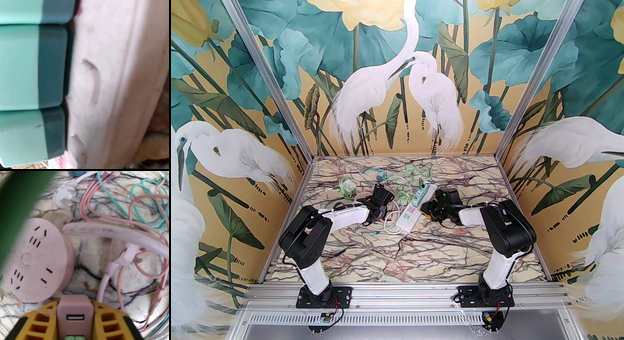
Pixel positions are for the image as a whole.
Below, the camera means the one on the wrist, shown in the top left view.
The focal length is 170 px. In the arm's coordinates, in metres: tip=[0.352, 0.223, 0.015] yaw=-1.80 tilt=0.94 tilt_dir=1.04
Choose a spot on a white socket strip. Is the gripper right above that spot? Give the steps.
White socket strip: at (121, 64)
Where the gripper would land: (107, 162)
Error right in the image ≈ 0.021 m
Error up in the image ≈ 0.061 m
Image right, in the arm's axes = (cos(yaw), sin(yaw)) = (cos(-1.80), sin(-1.80)) = (-0.227, -0.974)
Image up, in the arm's axes = (-sin(yaw), cos(yaw)) = (0.974, -0.227)
Move = error right · image right + error up · image up = 0.021 · (-0.227, -0.974) + 0.061 · (0.974, -0.227) = (0.055, -0.034) m
New position = tip + move = (0.352, 0.223) + (0.055, -0.034) = (0.407, 0.189) m
Distance to move = √(0.055² + (-0.034)²) = 0.065 m
Lined up (within 0.02 m)? 0.065 ≥ 0.02, so no
